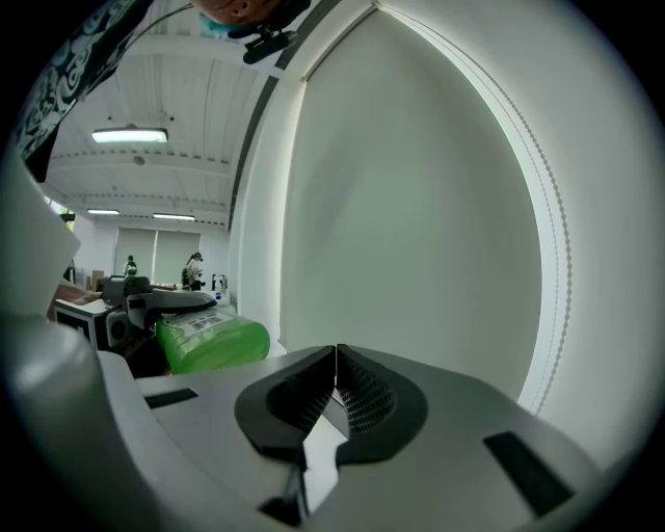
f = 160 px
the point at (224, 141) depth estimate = 176.8 centimeters
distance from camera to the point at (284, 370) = 6.9 centimeters
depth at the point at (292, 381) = 6.4 centimeters
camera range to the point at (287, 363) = 7.7 centimeters
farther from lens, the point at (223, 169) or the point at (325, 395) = the point at (223, 169)
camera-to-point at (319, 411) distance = 8.1 centimeters
